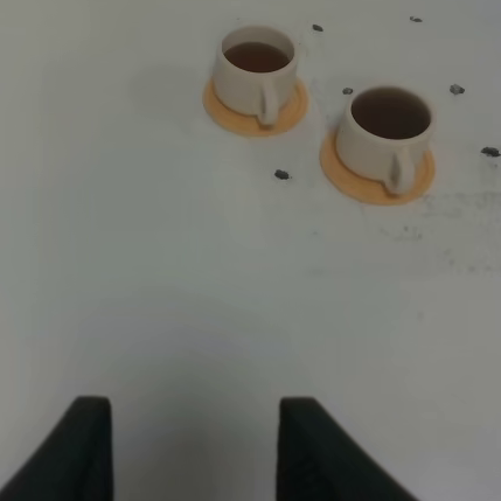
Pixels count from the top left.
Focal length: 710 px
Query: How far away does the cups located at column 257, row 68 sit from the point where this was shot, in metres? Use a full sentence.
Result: The distance between the lens and the cups located at column 257, row 68 is 0.521 metres.
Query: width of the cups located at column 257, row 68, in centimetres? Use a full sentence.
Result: The true width of the cups located at column 257, row 68 is 5.9 centimetres.
